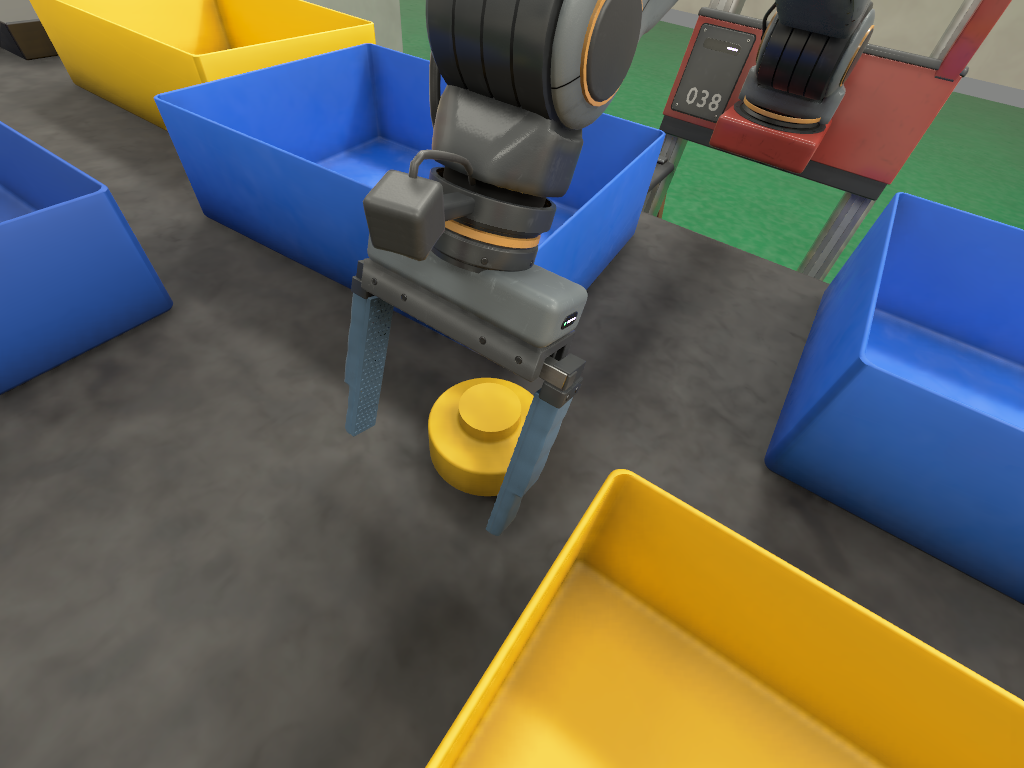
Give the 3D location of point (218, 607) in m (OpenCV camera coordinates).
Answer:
(-0.195, 0.148, 0.311)

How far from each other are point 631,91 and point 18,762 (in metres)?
4.35

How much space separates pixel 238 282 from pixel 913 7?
7.35 metres

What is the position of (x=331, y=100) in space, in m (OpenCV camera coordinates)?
(-0.268, -0.422, 0.696)

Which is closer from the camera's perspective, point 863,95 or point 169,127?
point 169,127

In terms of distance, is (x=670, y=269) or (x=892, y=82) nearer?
(x=670, y=269)

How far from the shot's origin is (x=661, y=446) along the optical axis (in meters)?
0.43

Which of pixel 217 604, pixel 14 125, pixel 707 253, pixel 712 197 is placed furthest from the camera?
pixel 712 197

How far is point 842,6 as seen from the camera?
1.898ft

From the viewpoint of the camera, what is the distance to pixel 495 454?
36.4 cm

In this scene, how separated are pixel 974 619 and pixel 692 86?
936 millimetres

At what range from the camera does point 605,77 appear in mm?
202

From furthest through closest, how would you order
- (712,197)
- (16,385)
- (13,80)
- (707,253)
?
(712,197)
(13,80)
(707,253)
(16,385)

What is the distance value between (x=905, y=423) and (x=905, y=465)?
0.04m

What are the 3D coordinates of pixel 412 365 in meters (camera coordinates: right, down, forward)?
(-0.100, -0.019, 0.470)

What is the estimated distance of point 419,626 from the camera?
31.4cm

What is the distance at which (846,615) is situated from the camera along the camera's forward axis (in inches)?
8.81

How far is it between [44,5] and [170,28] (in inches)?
8.76

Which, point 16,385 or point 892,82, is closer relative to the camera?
point 16,385

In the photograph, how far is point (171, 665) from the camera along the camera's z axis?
0.943 ft

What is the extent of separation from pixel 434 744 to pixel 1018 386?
69.5cm

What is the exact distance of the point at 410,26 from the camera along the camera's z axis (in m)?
4.31

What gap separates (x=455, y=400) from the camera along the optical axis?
1.299 feet
